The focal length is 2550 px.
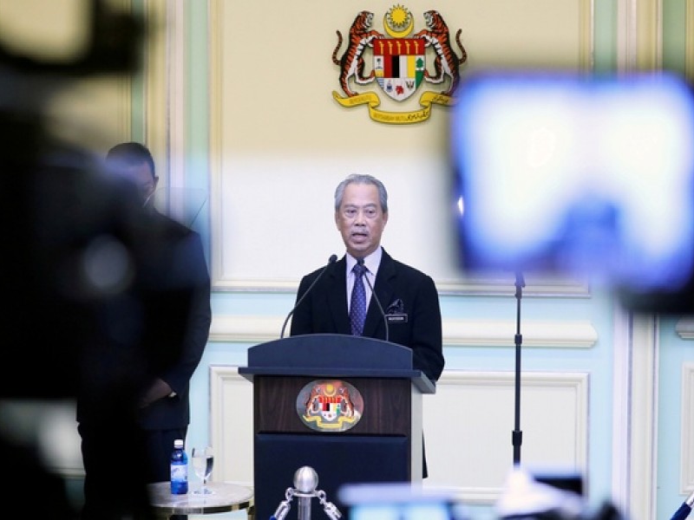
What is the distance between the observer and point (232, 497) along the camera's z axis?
7.97m

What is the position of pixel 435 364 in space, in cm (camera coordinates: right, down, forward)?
(24, 29, 702)

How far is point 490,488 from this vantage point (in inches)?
429

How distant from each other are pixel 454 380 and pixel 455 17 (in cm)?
234

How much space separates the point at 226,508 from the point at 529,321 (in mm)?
3744

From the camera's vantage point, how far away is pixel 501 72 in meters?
0.47

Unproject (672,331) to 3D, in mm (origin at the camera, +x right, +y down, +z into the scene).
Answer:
(65, 14, 512)

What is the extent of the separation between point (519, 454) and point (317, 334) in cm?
356

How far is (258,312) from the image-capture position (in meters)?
11.4

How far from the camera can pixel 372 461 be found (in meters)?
6.29

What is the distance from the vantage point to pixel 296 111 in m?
11.2

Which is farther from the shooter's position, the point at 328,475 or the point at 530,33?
the point at 328,475

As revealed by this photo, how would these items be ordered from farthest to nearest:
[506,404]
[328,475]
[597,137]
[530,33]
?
1. [506,404]
2. [328,475]
3. [530,33]
4. [597,137]

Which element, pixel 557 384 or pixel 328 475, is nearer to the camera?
pixel 328 475

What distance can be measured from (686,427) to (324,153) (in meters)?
10.5

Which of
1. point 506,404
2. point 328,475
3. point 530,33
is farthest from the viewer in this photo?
point 506,404

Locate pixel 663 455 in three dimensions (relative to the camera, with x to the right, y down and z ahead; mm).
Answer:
(1388, 859, 11192)

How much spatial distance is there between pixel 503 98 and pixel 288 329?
10.9m

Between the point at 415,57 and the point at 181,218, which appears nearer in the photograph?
the point at 181,218

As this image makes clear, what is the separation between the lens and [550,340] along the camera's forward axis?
11.1 m

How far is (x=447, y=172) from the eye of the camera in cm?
53

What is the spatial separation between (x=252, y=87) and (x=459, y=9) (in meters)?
2.28

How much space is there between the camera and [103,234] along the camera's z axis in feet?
1.22
